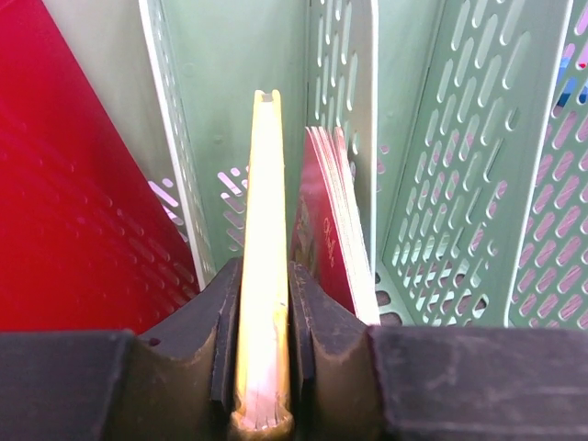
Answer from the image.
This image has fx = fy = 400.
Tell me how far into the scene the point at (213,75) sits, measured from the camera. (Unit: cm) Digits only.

22.5

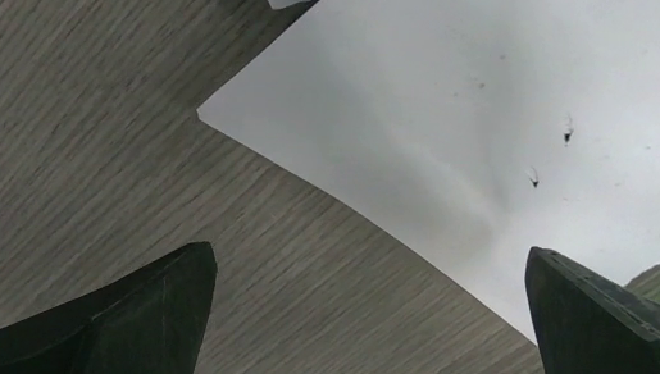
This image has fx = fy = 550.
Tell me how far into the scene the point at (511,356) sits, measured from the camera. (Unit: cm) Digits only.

20.3

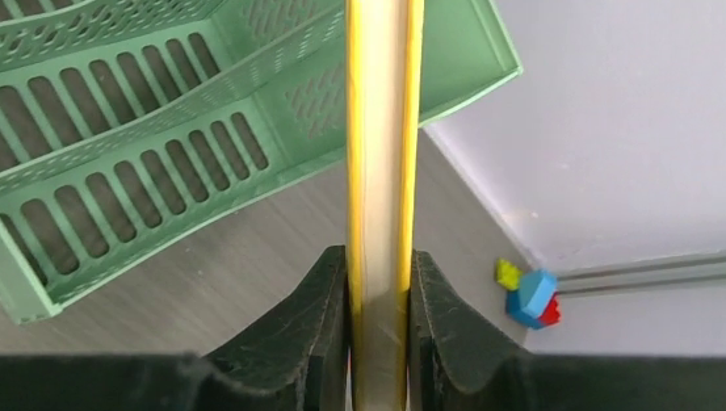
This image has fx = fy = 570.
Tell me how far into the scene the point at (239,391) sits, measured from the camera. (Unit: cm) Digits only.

4.4

